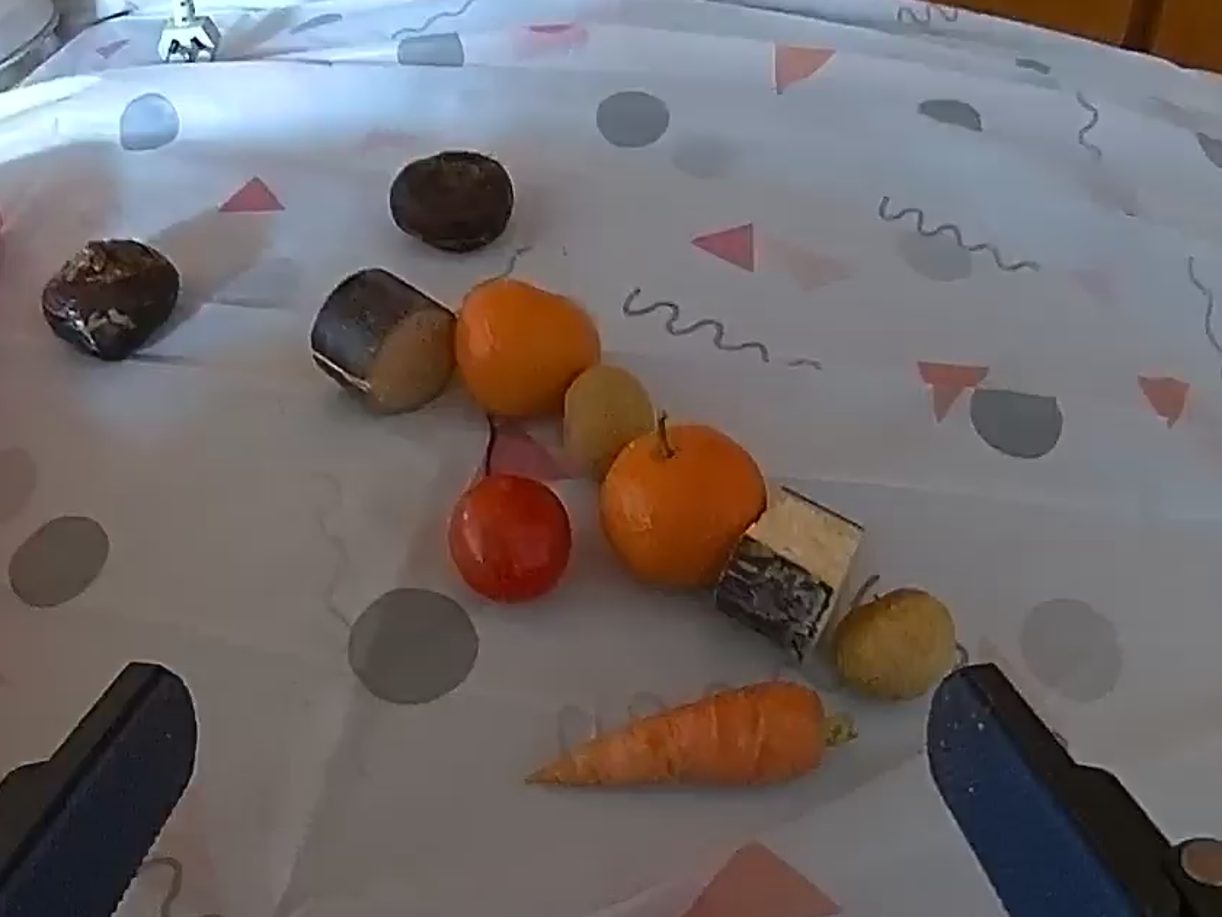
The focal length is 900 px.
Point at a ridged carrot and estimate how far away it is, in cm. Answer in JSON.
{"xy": [687, 738], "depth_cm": 17.2}
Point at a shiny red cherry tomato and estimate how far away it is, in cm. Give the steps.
Position in the image: (509, 534)
Opposite edges: (450, 561), (546, 483)
Size in the image = √((546 − 450)² + (561 − 483)²) = 124 px
Physical size ≈ 2.9 cm
Depth = focal length × physical size / size in the image = 900 × 2.9 / 124 = 21.0 cm
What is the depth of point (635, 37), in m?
0.37
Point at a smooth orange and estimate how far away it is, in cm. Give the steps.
Position in the image: (524, 345)
Opposite edges: (495, 416), (547, 290)
Size in the image = √((547 − 495)² + (416 − 290)²) = 136 px
Physical size ≈ 3.7 cm
Depth = focal length × physical size / size in the image = 900 × 3.7 / 136 = 24.5 cm
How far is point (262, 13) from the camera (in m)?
0.49
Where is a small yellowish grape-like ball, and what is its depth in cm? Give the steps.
Position in the image: (607, 411)
Opposite edges: (564, 451), (639, 380)
Size in the image = √((639 − 564)² + (451 − 380)²) = 103 px
Physical size ≈ 2.7 cm
Depth = focal length × physical size / size in the image = 900 × 2.7 / 103 = 23.6 cm
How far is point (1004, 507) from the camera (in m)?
0.23
